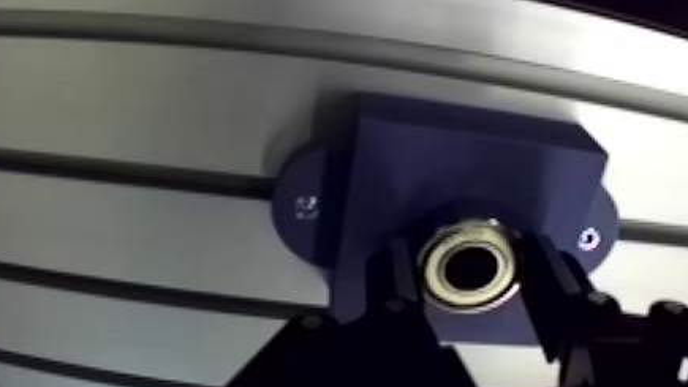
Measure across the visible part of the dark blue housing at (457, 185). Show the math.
Real size ≈ 10.4 cm
Edges: (275, 224), (604, 154)
Apparent size = √((604 − 275)² + (224 − 154)²) = 336 px
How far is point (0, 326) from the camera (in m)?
0.225
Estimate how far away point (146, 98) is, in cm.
18.2
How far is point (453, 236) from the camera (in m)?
0.171
